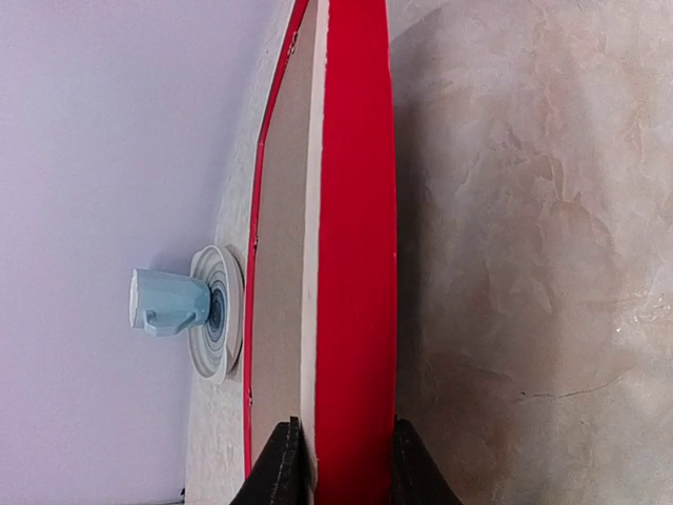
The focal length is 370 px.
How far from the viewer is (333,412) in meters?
0.07

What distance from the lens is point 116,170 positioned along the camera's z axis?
0.48 metres

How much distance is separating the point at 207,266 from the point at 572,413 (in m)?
0.50

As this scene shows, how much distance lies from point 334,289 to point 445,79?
0.21m

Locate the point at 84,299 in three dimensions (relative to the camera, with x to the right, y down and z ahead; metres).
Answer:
(-0.395, 0.072, 0.485)

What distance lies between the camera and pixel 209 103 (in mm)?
535

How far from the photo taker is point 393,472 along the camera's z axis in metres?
0.07

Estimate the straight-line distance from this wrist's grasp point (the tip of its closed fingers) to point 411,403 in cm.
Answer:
14.5

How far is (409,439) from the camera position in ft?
0.26

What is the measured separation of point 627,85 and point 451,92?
120 millimetres

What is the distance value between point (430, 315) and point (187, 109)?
0.49 metres

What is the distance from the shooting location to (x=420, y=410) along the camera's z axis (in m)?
0.22

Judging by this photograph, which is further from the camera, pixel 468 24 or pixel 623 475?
pixel 468 24

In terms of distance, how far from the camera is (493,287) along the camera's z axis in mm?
191

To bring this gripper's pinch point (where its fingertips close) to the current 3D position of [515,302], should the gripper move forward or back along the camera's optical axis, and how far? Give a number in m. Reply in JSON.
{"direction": "forward", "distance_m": 0.085}

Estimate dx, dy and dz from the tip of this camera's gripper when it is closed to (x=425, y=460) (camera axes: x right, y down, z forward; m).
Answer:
(0.018, -0.006, -0.024)

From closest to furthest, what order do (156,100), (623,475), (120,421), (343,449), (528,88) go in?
(343,449), (623,475), (528,88), (156,100), (120,421)

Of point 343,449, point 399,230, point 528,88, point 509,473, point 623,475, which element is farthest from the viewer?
point 399,230

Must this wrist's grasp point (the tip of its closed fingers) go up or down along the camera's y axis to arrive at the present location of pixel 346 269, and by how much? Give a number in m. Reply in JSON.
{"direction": "up", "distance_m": 0.047}

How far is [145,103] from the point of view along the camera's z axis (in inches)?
18.85

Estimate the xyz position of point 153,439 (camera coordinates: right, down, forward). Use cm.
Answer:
(-35.8, 36.0, 59.8)

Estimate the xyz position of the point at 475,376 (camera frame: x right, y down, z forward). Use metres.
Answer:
(0.078, 0.069, 0.191)

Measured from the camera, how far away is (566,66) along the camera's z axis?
16.2 centimetres

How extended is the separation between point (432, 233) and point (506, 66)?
0.386 feet

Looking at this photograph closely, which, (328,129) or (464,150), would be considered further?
(464,150)

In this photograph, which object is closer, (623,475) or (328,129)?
(328,129)

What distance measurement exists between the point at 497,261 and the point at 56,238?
1.859 feet
